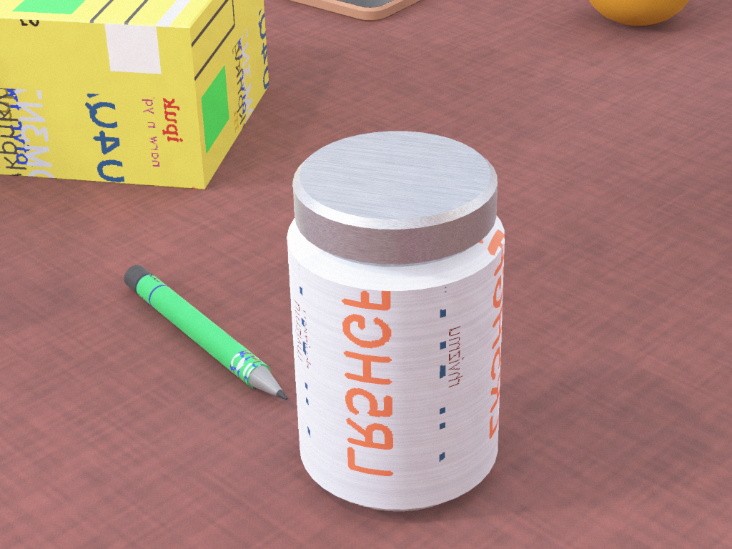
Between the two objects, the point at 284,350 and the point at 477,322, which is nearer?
the point at 477,322

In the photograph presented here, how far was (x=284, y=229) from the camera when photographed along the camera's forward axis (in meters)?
0.589

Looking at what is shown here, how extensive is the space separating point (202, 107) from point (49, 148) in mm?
74

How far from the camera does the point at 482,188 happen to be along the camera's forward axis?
1.294 feet

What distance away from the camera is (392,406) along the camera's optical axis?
0.408 metres

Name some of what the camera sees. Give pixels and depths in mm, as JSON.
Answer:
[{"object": "pen", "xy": [203, 331], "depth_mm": 509}]

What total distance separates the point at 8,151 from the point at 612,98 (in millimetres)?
290

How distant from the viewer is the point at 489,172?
402mm

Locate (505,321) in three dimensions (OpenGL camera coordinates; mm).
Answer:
(52, -17, -526)

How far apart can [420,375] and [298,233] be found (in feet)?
0.178

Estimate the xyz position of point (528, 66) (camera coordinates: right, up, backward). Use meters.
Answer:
(0.084, 0.108, -0.729)

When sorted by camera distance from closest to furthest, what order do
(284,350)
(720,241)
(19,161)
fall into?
(284,350) < (720,241) < (19,161)

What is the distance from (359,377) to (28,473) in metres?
0.124

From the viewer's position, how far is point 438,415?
41.2 centimetres

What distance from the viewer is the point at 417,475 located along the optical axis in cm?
42.1

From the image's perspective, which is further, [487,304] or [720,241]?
[720,241]

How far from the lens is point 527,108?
0.685 m

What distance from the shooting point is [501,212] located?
597 millimetres
